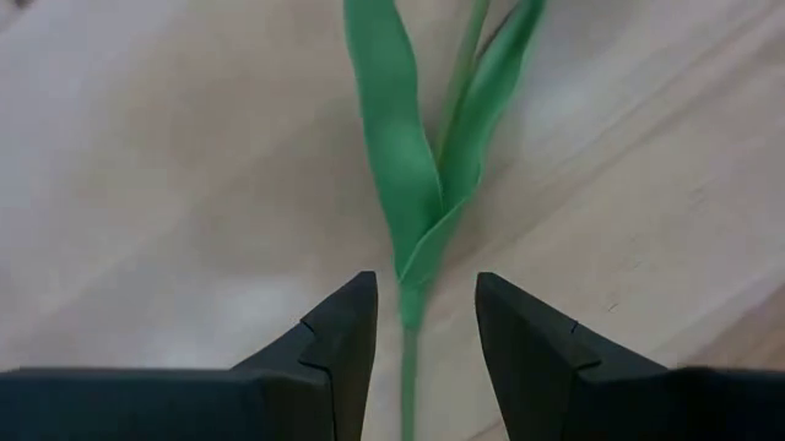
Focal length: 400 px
Query: I'd like the distance from the camera to the leaves near (422,159).
Result: 119 millimeters
Query: What left/right and up/down correction puts the leaves near (422,159) dead ahead of the jaws?
Result: left by 2 millimeters and up by 32 millimeters
